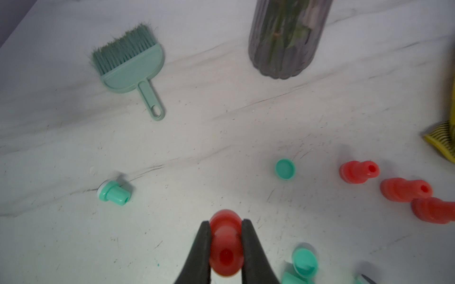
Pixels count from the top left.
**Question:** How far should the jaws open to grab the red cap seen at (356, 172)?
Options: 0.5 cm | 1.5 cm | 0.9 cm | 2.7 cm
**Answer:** 2.7 cm

